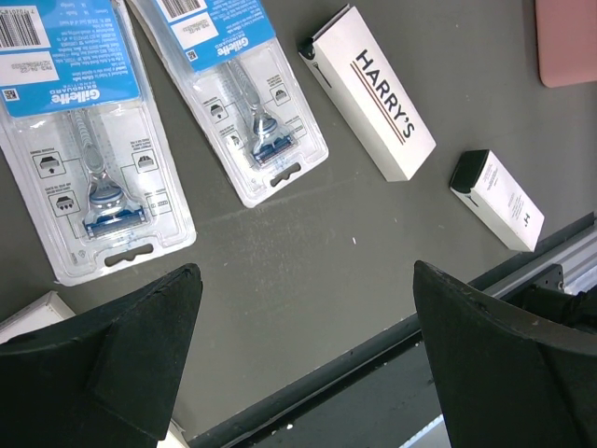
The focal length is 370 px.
1. Does aligning the hand with the white label @ <21, 69> involve moving right?
no
2. Compute the distance along the gripper's forward axis from the finger tips to the white label @ <21, 69>. Tell me briefly.
The white label @ <21, 69>: 5.4 inches.
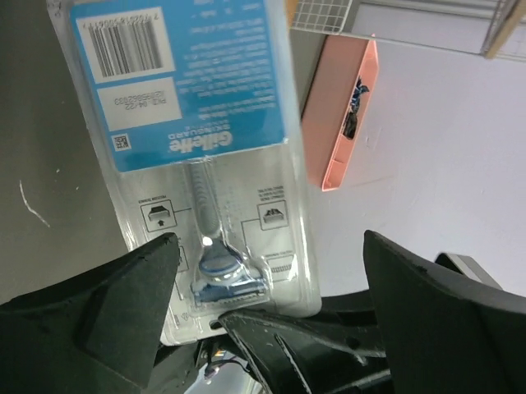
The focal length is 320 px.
3. Does aligning the hand with the blister pack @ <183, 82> involve moving right?
no
4. Compute the distance along the gripper's forward axis from the finger tips to the blister pack. Tell me briefly.
The blister pack: 1.7 inches.
